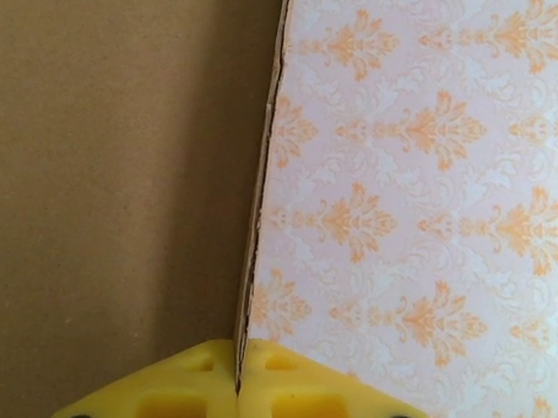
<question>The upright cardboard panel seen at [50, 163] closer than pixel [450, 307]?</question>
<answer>yes</answer>
